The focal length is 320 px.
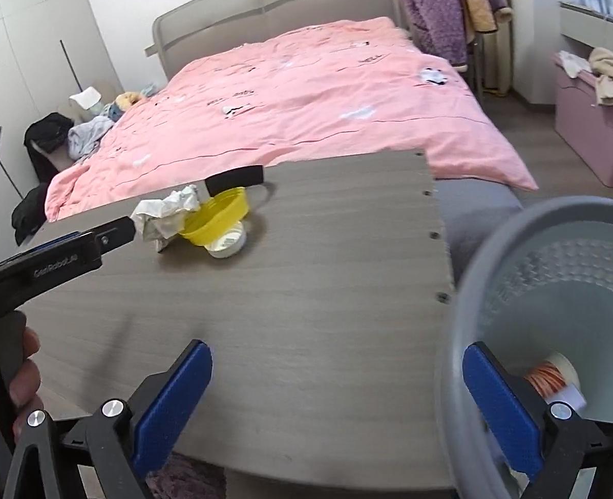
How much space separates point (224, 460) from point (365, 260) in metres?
0.17

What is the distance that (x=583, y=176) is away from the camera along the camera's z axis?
99.9 centimetres

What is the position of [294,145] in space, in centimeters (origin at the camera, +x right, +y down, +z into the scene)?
(-2.7, -20.4, 59.7)

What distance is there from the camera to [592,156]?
3.190ft

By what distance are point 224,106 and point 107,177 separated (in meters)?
0.46

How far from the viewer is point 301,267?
24.2cm

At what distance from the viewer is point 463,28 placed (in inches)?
38.84

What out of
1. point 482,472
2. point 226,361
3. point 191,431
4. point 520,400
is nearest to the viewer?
point 520,400

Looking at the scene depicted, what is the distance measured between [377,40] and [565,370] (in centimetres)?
154.9

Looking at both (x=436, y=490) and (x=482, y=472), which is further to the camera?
(x=436, y=490)

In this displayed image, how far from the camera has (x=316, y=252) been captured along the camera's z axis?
25.0 centimetres

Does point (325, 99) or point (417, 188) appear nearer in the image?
point (417, 188)

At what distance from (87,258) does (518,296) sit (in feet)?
1.02

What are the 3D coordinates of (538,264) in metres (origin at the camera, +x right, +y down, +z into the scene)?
(0.184, 0.012, 0.201)

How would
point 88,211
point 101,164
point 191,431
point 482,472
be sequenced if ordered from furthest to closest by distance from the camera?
point 101,164, point 88,211, point 191,431, point 482,472

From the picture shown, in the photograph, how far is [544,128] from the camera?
1312 mm

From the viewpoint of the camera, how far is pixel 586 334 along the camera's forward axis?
22.4 cm

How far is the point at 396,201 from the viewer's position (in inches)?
10.50

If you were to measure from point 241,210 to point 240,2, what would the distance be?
7.514 feet

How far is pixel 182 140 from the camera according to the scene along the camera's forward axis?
771mm

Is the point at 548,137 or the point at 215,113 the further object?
the point at 548,137

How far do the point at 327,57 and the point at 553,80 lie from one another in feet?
4.67

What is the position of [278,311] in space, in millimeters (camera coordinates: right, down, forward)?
(-20, 44, 220)
